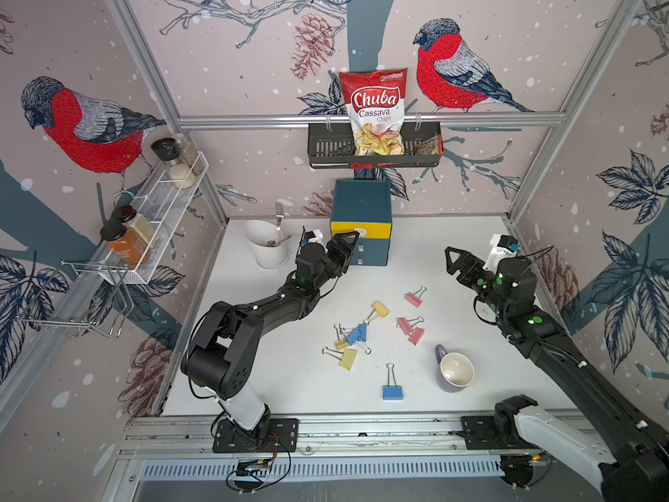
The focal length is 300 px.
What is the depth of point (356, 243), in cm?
80.8
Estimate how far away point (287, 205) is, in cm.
123.8
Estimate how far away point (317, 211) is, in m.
1.263
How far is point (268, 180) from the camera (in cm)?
115.9
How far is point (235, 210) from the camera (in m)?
1.244
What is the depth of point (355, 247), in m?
0.794
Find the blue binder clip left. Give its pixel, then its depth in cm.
(355, 333), 90.5 cm
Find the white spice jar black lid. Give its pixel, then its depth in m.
(167, 150), 0.786 m
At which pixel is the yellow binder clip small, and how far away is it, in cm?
(340, 342), 89.5 cm
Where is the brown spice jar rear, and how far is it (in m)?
(188, 153), 0.861 m
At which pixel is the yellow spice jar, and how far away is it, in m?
(138, 223), 0.676 m
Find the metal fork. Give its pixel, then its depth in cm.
(279, 206), 103.4 cm
